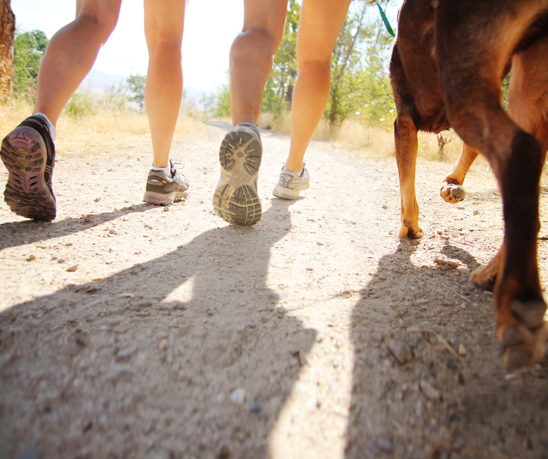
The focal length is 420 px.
(1) Which is the more distant of the athletic sneaker seen at <239, 176> and pixel <515, 142>?
Solution: The athletic sneaker seen at <239, 176> is deeper.
(2) Which is the more distant of pixel <98, 32> and pixel <327, 350>?
Solution: Pixel <98, 32> is deeper.
(3) I want to know how far pixel <369, 335> is from the camera. No need to be exact.
Solution: 84 centimeters.
